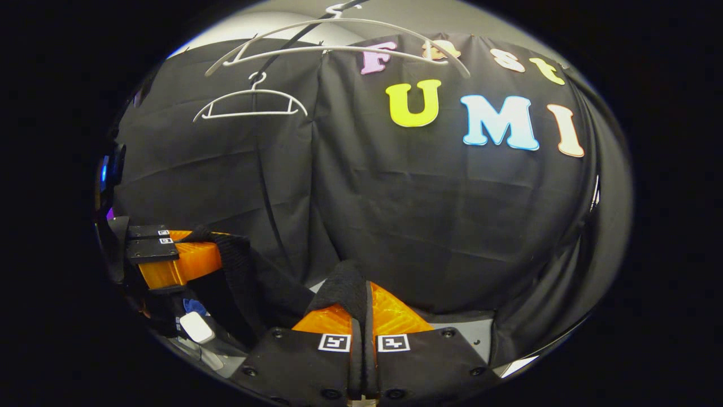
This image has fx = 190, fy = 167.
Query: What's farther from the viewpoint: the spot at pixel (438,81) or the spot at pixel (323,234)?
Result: the spot at pixel (323,234)
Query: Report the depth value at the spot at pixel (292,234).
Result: roughly 100.2 cm
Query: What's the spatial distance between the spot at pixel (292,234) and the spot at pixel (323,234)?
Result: roughly 21.4 cm
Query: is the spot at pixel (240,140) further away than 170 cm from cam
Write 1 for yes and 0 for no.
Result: 0
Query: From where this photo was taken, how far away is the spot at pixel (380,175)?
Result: roughly 86.1 cm
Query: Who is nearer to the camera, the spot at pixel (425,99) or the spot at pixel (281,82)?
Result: the spot at pixel (425,99)
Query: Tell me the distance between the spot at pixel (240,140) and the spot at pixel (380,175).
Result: roughly 77.4 cm
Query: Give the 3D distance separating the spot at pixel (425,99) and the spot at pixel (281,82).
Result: roughly 90.7 cm
